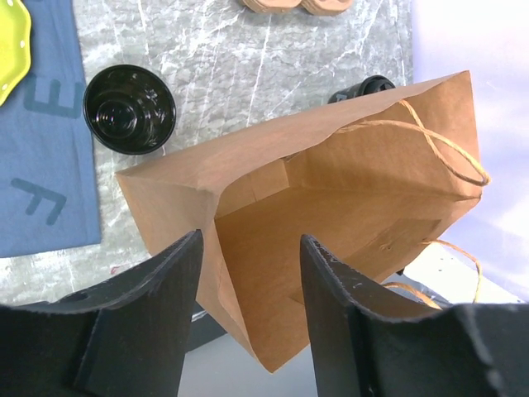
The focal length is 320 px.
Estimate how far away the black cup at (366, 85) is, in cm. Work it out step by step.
Real span ≈ 9.9 cm
Endpoints: (333, 94), (389, 80)
Span in pixels = √((389 - 333)² + (94 - 80)²) = 58 px
Depth = focal length · real span / span in pixels = 320 · 9.9 / 58 = 54.6 cm
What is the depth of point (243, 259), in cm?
33.9
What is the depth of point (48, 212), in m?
0.370
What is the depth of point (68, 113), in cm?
37.4
